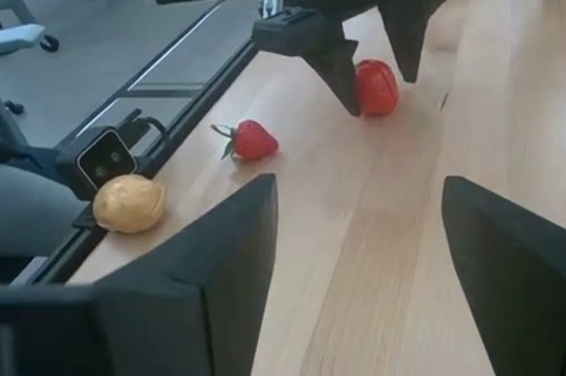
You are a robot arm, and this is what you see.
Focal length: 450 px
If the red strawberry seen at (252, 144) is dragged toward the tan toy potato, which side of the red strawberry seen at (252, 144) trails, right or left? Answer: right
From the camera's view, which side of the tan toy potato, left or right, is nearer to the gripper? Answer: right
